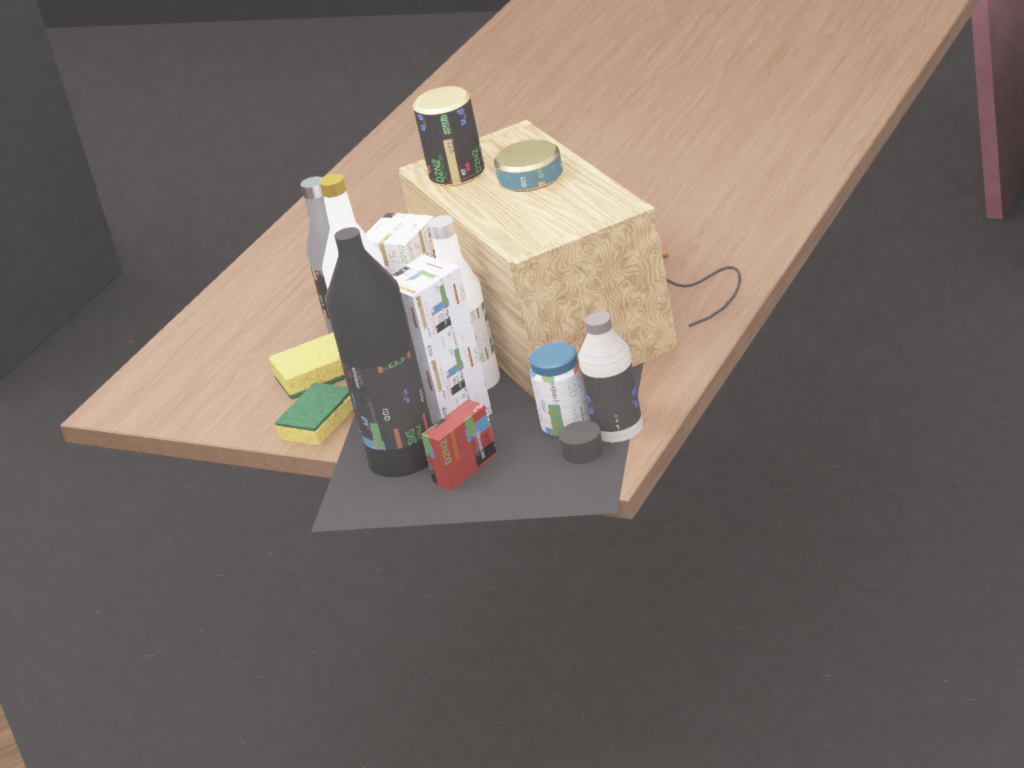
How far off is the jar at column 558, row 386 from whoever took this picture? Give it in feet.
Approx. 8.3 ft.

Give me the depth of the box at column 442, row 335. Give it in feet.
Approx. 8.3 ft.

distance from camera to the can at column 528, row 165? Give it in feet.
Approx. 8.8 ft.

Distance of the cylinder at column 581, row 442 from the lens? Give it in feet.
Approx. 8.2 ft.

